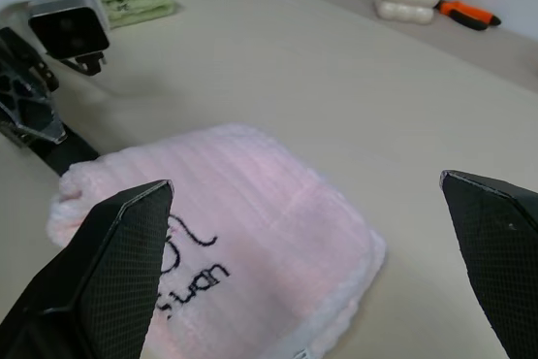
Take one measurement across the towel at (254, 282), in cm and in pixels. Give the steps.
Real size ≈ 16.0 cm
Edge pixels: (134, 146), (321, 358)
Apparent size = √((321 - 134)² + (358 - 146)²) = 283 px
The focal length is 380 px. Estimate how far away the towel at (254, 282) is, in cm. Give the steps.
Depth = focal length × real size / apparent size = 380 × 16.0 / 283 = 21.5 cm
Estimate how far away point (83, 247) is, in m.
0.065
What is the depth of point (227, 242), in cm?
20.1
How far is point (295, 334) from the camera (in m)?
0.180
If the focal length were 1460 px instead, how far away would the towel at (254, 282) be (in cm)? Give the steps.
Depth = focal length × real size / apparent size = 1460 × 16.0 / 283 = 82.5 cm
